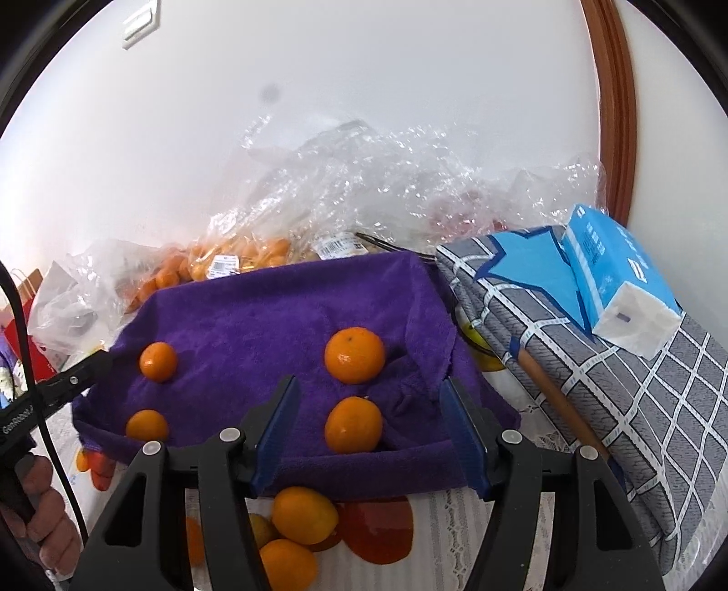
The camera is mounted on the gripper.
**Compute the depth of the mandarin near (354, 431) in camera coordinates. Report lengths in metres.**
0.142 meters

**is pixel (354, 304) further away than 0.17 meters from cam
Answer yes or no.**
yes

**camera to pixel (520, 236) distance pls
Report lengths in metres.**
0.257 meters

